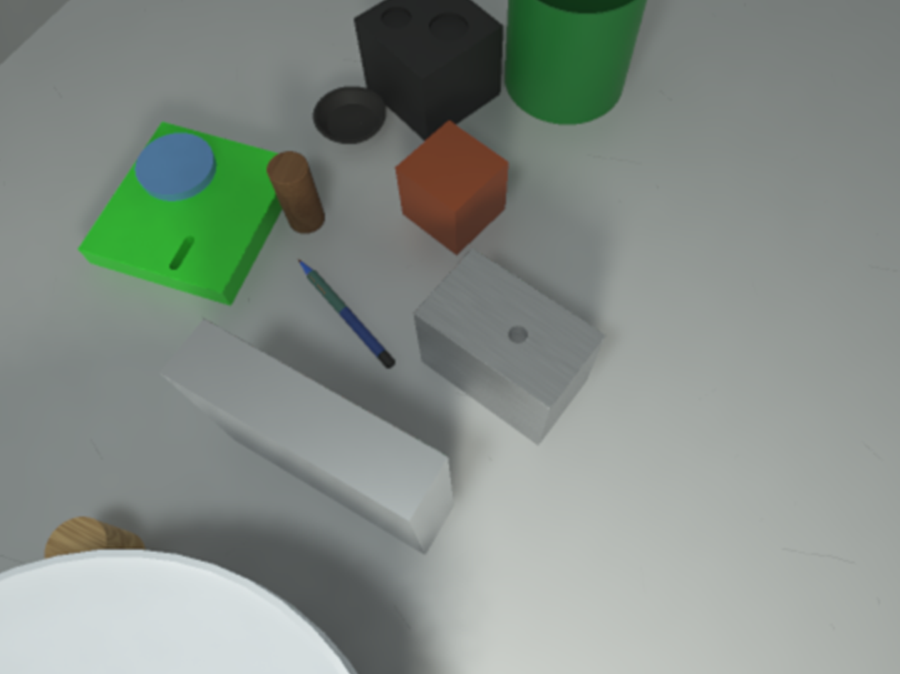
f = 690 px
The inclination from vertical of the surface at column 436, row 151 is 90 deg.
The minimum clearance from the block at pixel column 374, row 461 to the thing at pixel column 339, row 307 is 1.9 inches.
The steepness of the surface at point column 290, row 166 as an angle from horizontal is 0 deg.
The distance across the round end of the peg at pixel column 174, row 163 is 2.0 inches.
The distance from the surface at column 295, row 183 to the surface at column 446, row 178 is 3.5 inches.
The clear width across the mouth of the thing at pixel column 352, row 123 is 1.8 inches.
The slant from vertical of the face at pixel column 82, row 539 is 90 deg.
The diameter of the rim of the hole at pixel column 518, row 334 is 0.4 inches.
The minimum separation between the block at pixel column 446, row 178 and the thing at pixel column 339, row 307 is 2.8 inches.
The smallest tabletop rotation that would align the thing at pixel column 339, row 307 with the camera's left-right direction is 50 deg.
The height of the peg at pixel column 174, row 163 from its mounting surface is 0.3 inches.
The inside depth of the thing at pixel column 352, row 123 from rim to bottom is 0.3 inches.
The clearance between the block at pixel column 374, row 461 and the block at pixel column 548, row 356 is 2.2 inches.
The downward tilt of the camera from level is 65 deg.
